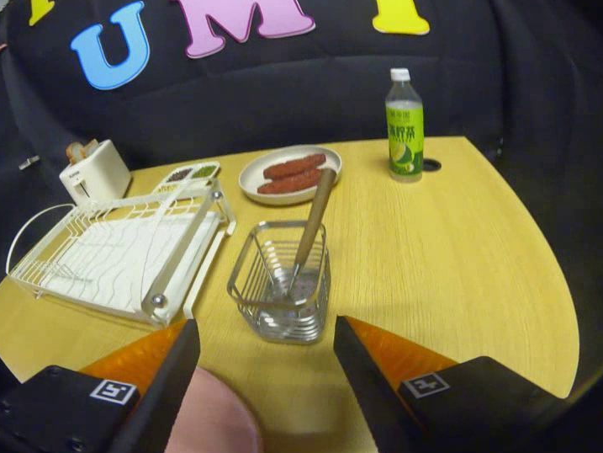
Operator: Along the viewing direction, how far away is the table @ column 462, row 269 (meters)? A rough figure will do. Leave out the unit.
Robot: 0.28
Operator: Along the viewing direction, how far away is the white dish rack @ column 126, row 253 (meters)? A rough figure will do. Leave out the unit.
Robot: 0.44
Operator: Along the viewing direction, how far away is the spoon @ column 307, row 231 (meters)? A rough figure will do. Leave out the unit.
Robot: 0.25
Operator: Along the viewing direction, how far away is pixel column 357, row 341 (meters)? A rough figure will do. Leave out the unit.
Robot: 0.12
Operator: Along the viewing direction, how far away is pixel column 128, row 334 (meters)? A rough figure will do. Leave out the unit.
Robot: 0.29
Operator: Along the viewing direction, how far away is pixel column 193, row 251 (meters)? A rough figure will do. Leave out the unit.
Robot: 0.39
